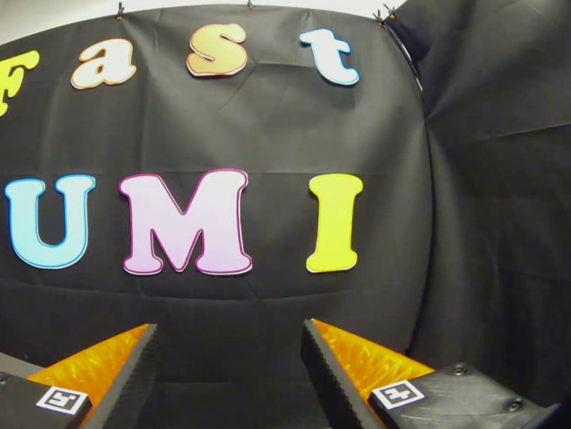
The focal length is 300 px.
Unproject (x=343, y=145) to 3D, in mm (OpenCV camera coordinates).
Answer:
(153, -198, 734)

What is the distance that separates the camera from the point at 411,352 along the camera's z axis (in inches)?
31.02

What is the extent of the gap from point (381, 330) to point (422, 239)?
30.2cm

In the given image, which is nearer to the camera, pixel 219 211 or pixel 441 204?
pixel 219 211

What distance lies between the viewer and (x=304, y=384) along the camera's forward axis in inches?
26.75

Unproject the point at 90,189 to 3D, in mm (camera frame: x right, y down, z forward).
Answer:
(-464, -69, 598)

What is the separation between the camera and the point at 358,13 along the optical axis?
0.82 metres

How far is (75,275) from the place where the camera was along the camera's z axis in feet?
1.89

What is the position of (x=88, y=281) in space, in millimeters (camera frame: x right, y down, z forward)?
(-465, 193, 583)

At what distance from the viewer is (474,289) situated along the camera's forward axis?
67.4 cm

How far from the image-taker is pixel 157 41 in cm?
64.7

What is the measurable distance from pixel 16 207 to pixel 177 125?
50.9 cm

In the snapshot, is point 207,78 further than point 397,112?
No

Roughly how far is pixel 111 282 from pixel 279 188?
1.574 feet

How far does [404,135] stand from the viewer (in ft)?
2.56

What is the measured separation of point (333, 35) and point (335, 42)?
4.0cm

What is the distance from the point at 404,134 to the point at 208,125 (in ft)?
1.78

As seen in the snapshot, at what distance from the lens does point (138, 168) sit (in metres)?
0.63

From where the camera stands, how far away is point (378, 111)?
0.76 m

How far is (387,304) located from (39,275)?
925 mm
